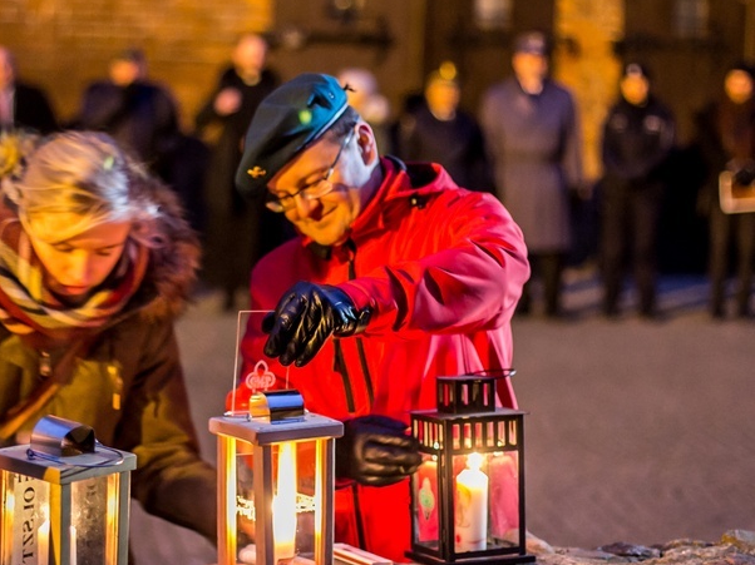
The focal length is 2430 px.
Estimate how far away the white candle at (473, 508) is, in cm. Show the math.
Endpoints: (471, 453), (471, 551)
Physical span: about 20.0 cm
Span in the image = 551 - 453 = 98 px
Distance from the camera = focal length * physical span / span in the image = 2430 * 20.0 / 98 = 495.9 cm
